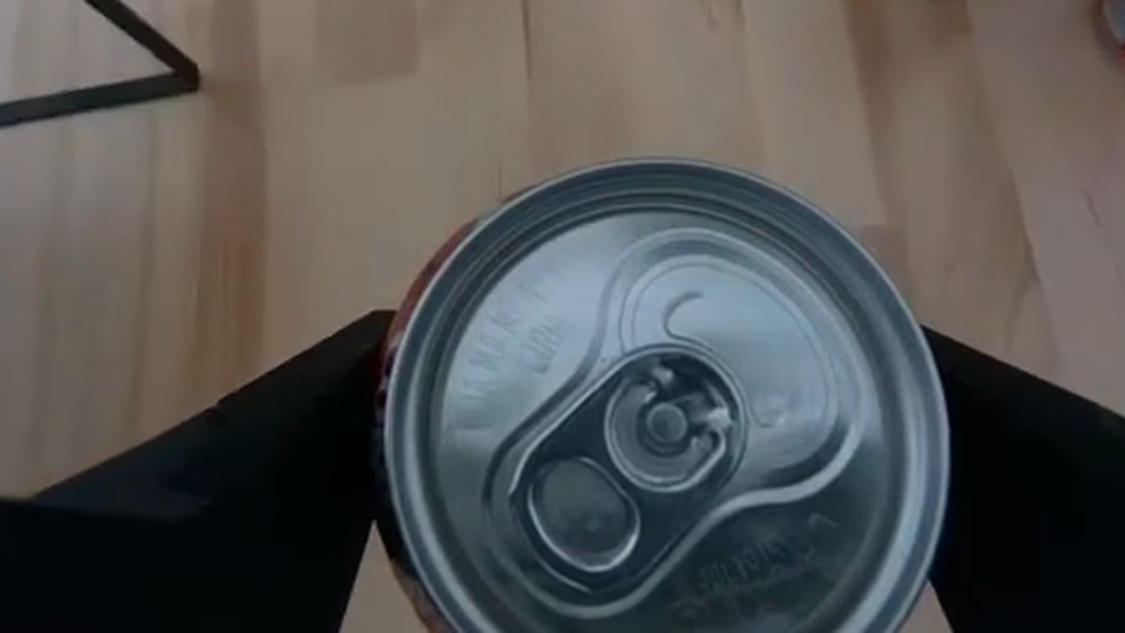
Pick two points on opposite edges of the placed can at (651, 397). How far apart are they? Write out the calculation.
Actual size ≈ 5.4 cm
Edges: (384, 399), (939, 396)
Size in pixels = √((939 − 384)² + (399 − 396)²) = 555 px
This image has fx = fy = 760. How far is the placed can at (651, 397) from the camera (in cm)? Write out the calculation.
Depth = focal length × actual size ÷ size in pixels = 760 × 5.4 ÷ 555 = 7.4 cm
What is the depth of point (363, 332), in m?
0.098
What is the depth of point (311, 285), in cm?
30.0
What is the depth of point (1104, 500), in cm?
6.2
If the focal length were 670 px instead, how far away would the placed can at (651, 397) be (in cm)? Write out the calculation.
Depth = focal length × actual size ÷ size in pixels = 670 × 5.4 ÷ 555 = 6.5 cm
